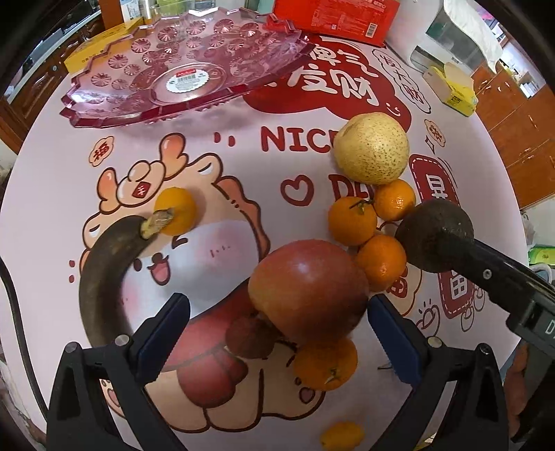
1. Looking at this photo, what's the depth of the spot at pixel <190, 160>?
Looks like 17.0 centimeters.
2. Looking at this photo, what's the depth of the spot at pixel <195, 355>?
Looks like 13.3 centimeters.
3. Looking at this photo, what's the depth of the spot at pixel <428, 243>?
Looks like 11.7 centimeters.
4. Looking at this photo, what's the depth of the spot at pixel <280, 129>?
Looks like 19.2 centimeters.
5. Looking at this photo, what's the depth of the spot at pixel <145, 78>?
Looks like 18.8 centimeters.
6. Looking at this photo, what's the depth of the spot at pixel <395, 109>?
Looks like 24.0 centimeters.
